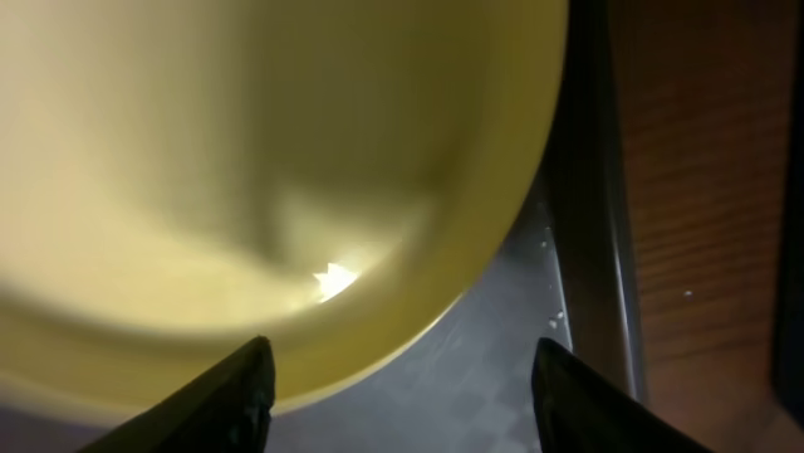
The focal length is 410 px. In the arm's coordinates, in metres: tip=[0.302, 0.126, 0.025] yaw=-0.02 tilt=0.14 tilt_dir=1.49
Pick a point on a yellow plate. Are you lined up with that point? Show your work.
Yellow plate: pixel (271, 152)
Going straight down, the gripper lands at: (397, 318)
Offset right in the image ~ -0.034 m
Offset up in the image ~ 0.047 m
Image right, in the arm's axes = (cos(yaw), sin(yaw)) = (cos(-0.02), sin(-0.02)) = (1.000, -0.020)
Image up, in the arm's axes = (-sin(yaw), cos(yaw)) = (0.020, 1.000)
Move = offset right * image right + offset up * image up = -0.034 * (1.000, -0.020) + 0.047 * (0.020, 1.000) = (-0.033, 0.048) m
New position = tip + move = (0.302, 0.126) + (-0.033, 0.048) = (0.269, 0.174) m
Distance to move = sqrt((-0.033)**2 + 0.048**2) = 0.058 m
Lined up (within 0.02 m)? 0.058 >= 0.02, so no
